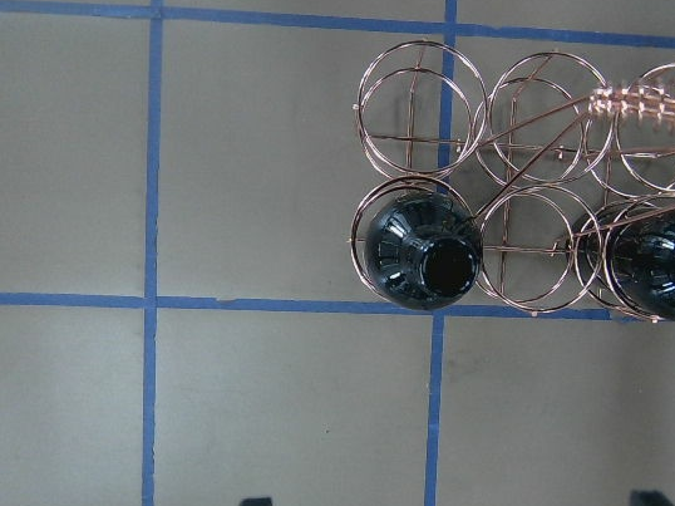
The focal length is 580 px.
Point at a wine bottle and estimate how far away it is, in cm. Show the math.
Position in the image: (408, 229)
Opposite edges: (423, 192), (423, 309)
Size in pixels = 309 - 192 = 117 px
Real size ≈ 6.8 cm
Distance = focal length · real size / size in pixels = 580 · 6.8 / 117 = 33.7 cm
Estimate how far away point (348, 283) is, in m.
0.495
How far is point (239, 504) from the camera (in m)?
0.500
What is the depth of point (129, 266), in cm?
48.3
